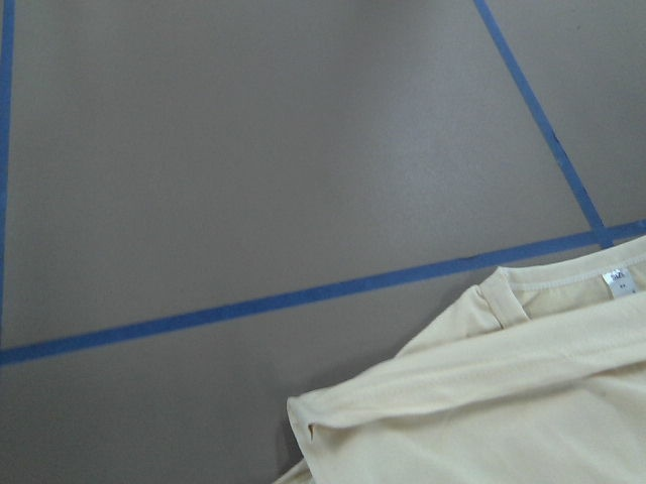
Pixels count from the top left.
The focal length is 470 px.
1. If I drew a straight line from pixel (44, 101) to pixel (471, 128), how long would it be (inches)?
12.8 inches
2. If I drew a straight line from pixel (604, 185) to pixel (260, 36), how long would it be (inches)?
11.4 inches
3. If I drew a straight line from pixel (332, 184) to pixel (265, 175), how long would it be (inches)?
1.9 inches
